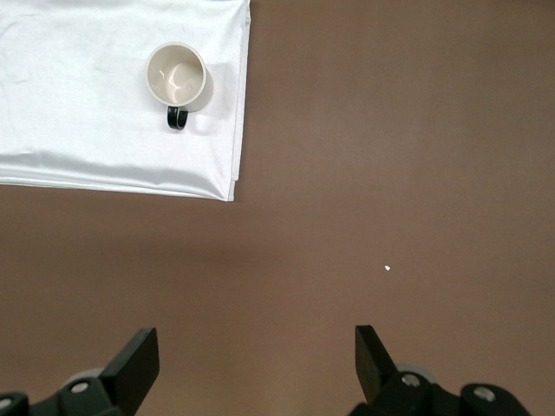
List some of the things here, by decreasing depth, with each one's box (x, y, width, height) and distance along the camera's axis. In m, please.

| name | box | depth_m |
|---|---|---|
| white cloth | [0, 0, 251, 200] | 0.597 |
| white mug | [146, 42, 67, 88] | 0.593 |

